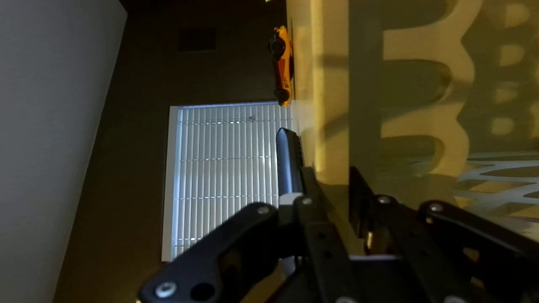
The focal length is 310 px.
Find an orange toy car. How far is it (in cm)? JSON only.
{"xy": [284, 67], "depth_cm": 28.1}
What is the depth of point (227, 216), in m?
2.11
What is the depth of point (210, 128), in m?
2.29
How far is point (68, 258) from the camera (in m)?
2.05
